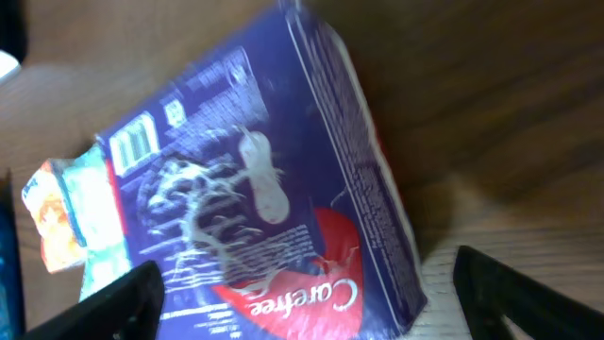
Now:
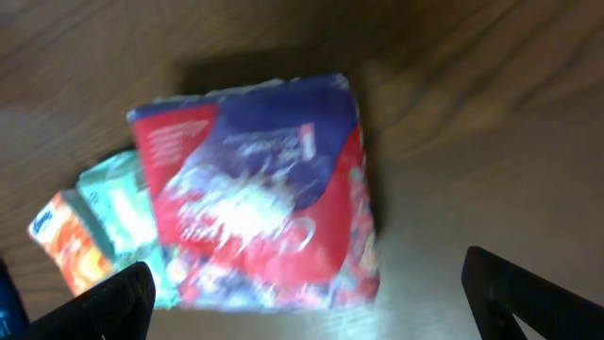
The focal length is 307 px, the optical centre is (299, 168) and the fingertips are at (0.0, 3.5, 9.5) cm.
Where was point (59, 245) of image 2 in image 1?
[40, 214]
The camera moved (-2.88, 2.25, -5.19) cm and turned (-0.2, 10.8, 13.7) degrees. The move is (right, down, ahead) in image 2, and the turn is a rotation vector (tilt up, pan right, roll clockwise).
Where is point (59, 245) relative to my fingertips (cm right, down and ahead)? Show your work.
Same point in image 1: (40, 214)
Lens distortion: small
With the camera's turn undone = (40, 214) rotated by (0.2, -10.8, -13.7) degrees = (-54, 302)
Parallax in x = -54 − 59 = -113 px
Pixels from centre = -54 − 299 = -353 px
Depth = (focal length × move right − pixels from centre × move ahead) ÷ parallax = (307 × (-2.88) − (-353) × (-5.19)) ÷ (-113) = (-884.16 − 1832.07) ÷ (-113) = -2716.23 ÷ (-113) = 24.0 cm
Right of the camera ≈ -19.0 cm
Down from the camera ≈ 6.0 cm
From the fingertips = (right, down, depth) − fingertips = (-19.0, 6.0, 24.0) − (0.0, 3.5, 9.5) = (-19.0, 2.5, 14.5) cm
Would closing now pinch that exact spot? no
